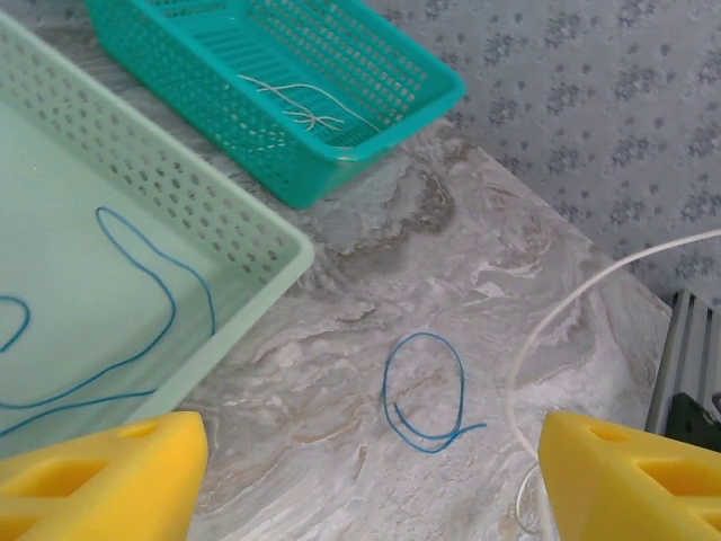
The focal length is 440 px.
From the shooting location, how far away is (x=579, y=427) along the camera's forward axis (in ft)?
0.264

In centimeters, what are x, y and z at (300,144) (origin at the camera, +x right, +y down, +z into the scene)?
(-4.9, -9.4, 32.9)

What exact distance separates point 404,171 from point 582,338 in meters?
0.274

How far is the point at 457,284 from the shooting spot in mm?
450

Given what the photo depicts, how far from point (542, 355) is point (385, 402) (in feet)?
0.615

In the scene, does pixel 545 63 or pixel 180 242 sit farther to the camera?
pixel 545 63

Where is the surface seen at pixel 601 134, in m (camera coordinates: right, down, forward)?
(0.323, -0.188, 0.603)

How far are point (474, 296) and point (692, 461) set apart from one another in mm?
384

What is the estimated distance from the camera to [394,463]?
1.033 feet

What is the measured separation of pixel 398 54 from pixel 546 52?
231 mm

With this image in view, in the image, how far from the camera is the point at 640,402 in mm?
452

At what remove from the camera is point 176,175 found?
1.027 ft

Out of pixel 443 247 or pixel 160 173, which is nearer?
pixel 160 173

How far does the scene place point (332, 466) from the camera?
0.298 metres

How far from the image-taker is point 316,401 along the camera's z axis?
320 mm

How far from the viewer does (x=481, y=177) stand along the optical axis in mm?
589

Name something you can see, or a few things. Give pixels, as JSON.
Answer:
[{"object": "loose blue cable", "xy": [424, 390]}]

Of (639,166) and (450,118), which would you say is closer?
(639,166)
